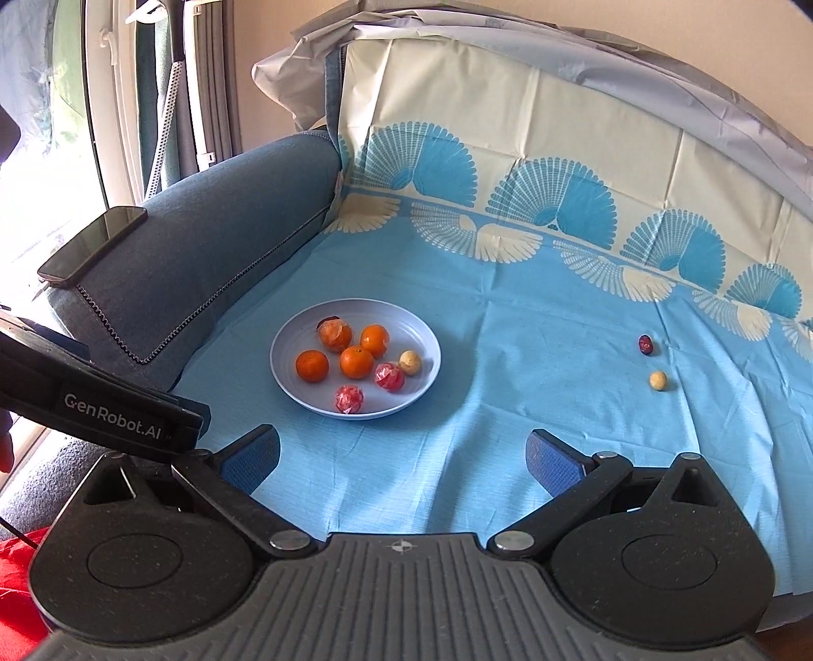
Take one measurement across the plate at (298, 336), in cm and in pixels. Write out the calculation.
True size ≈ 19.8 cm
Edges: (270, 359), (440, 359)
Size in pixels = 440 - 270 = 170 px
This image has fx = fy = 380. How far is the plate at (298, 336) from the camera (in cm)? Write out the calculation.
Distance = focal length · true size / size in pixels = 380 · 19.8 / 170 = 44.3 cm
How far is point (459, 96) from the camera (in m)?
0.637
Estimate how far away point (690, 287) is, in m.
0.649
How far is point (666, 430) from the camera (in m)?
0.387
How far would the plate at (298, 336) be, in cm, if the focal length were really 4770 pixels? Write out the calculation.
Distance = focal length · true size / size in pixels = 4770 · 19.8 / 170 = 555.6 cm
